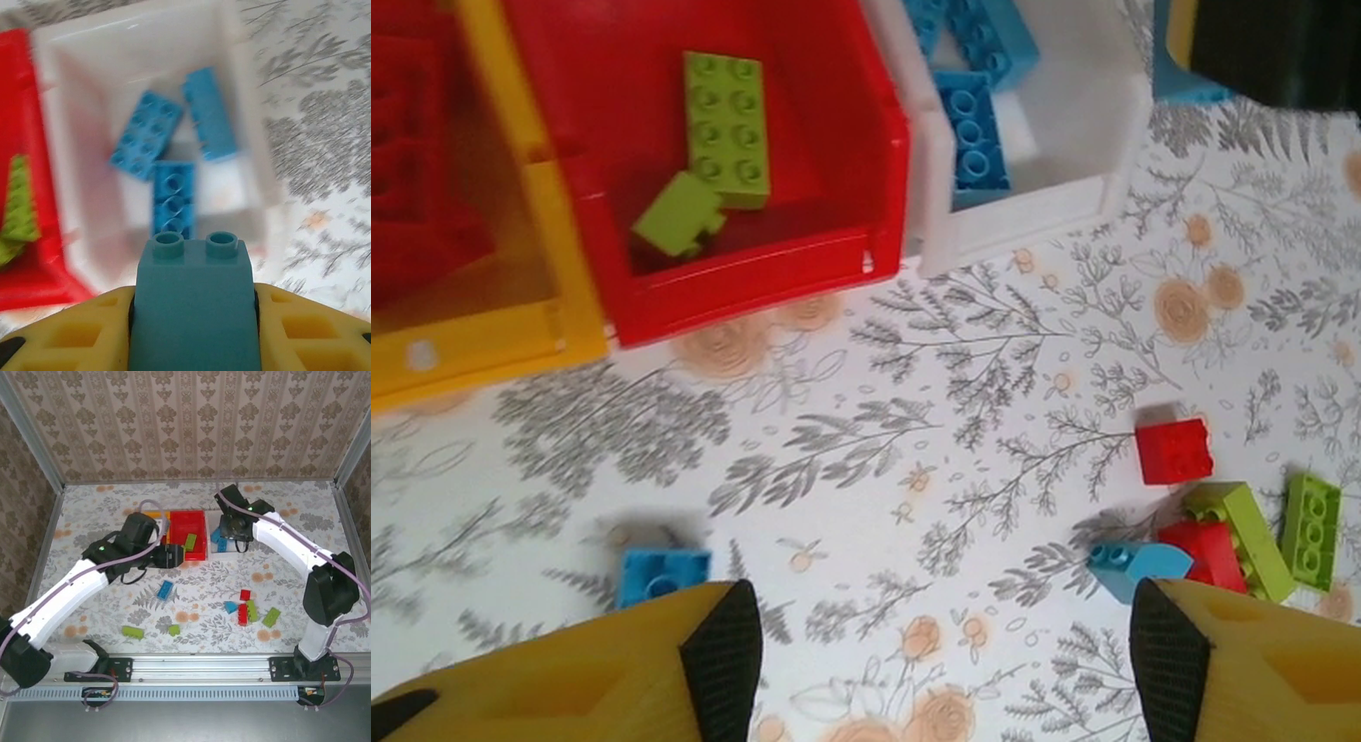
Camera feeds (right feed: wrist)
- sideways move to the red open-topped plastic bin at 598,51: left by 6 inches
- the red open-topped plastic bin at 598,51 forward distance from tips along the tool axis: 10 inches
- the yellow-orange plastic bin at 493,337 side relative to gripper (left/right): left
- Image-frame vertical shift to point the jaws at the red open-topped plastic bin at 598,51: up
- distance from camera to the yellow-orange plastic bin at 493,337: 9 inches
